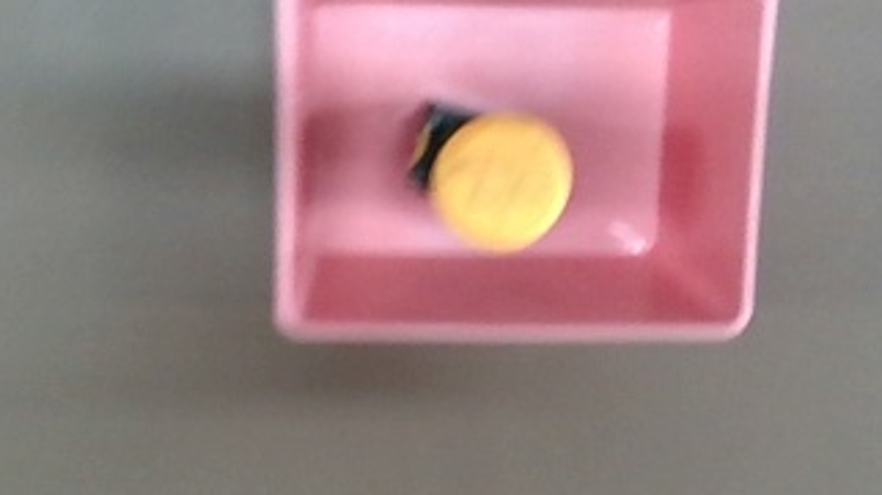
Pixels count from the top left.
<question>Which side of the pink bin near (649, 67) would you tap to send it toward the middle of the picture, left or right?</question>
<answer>right</answer>
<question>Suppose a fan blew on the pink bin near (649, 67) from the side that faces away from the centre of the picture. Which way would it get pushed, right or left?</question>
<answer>left</answer>
